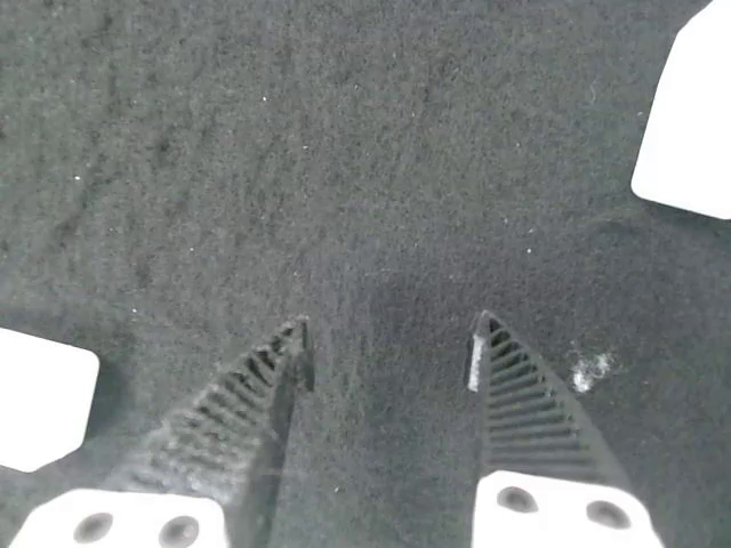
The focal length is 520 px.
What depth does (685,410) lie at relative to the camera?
14.0cm

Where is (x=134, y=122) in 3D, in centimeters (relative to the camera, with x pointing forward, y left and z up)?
(15.3, 6.6, 4.2)

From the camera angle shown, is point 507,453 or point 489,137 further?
point 489,137

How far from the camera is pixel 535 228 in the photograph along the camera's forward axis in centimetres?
14.4

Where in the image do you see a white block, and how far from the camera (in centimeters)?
(40, 400), 14.3 centimeters

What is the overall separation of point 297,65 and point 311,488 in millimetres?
120

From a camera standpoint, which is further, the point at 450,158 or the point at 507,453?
the point at 450,158

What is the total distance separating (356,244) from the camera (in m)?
0.15

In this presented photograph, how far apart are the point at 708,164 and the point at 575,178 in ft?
0.12

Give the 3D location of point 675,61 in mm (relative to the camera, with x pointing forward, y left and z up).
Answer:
(142, -86, 56)

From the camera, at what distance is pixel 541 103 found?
0.14 m

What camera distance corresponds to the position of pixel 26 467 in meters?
0.15

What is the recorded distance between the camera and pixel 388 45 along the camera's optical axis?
148 millimetres

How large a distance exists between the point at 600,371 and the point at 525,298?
0.091ft

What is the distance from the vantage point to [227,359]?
0.490ft

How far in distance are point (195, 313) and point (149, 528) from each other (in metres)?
0.08

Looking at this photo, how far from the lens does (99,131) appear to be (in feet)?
0.50
